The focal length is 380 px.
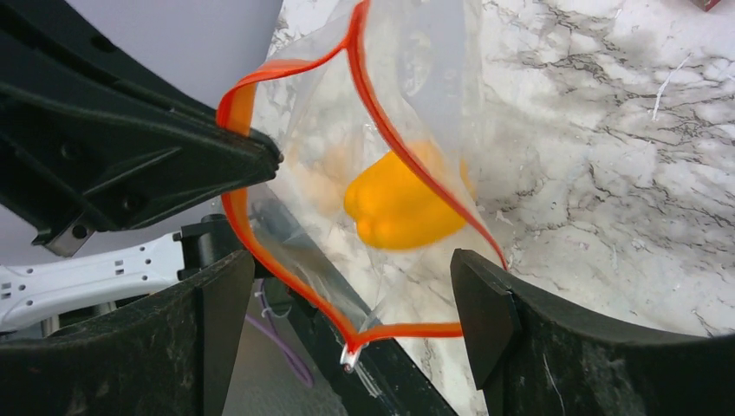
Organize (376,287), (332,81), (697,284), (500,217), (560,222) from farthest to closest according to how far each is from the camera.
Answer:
(332,81) > (376,287) > (500,217) > (560,222) > (697,284)

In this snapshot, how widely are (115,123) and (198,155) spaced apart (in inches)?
1.13

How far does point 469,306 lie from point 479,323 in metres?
0.012

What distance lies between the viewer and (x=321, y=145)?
0.501 m

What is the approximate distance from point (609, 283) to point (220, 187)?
0.259 m

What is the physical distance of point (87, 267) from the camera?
40.6 cm

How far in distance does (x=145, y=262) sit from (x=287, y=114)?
0.279 meters

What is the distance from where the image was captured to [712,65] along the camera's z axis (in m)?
0.225

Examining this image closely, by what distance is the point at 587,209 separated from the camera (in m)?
0.271

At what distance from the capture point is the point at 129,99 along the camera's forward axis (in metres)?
0.135

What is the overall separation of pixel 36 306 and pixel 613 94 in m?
0.559

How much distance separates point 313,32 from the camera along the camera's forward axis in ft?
1.611

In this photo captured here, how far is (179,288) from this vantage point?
102 millimetres

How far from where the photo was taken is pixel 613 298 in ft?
0.847

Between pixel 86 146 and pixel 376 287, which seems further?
pixel 376 287

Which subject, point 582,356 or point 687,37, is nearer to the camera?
point 582,356

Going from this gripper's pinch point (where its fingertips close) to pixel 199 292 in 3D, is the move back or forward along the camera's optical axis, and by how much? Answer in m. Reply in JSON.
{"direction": "back", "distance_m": 0.049}

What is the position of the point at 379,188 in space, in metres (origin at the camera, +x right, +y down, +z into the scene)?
(0.006, -0.016, 0.268)

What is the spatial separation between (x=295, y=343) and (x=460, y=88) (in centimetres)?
39.7

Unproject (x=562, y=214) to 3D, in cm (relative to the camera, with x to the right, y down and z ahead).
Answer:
(14.5, 0.3, 28.3)

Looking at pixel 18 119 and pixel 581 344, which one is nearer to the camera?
pixel 581 344

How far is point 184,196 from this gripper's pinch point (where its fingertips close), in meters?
0.077

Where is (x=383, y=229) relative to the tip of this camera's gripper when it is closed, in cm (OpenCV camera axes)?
(1.6, -0.5, 12.0)

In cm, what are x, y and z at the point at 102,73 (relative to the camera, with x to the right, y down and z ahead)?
(-9.9, -5.1, 13.7)

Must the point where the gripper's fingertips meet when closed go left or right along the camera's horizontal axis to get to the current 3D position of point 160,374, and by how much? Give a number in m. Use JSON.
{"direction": "left", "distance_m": 0.039}

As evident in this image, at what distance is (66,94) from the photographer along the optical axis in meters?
0.126

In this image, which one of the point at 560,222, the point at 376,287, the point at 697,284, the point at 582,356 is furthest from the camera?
the point at 376,287
